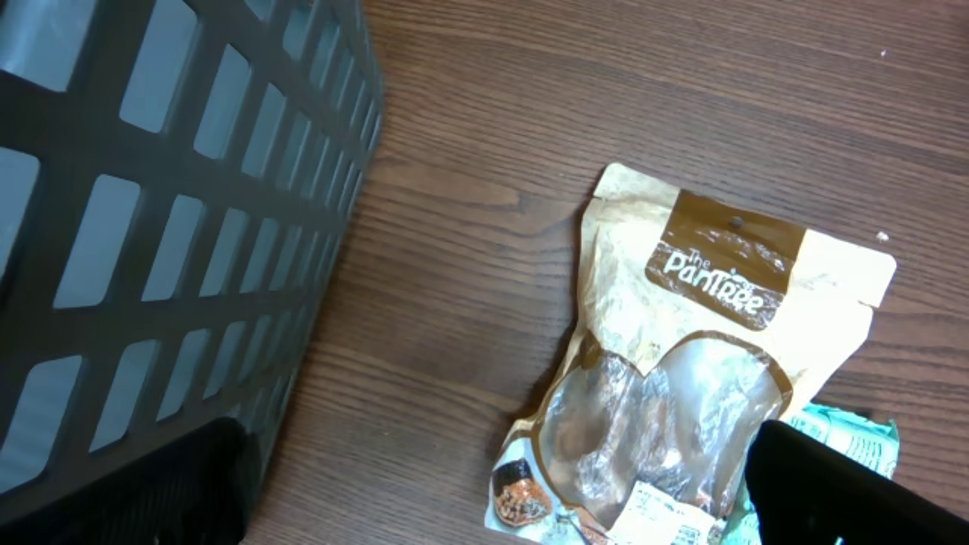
Would the snack pouch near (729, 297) sit on the left once the photo is rotated through 180 degrees?
Answer:
yes
After a horizontal flip of this frame, like a selfie preview, where would the snack pouch appear: right or left?
Answer:
left
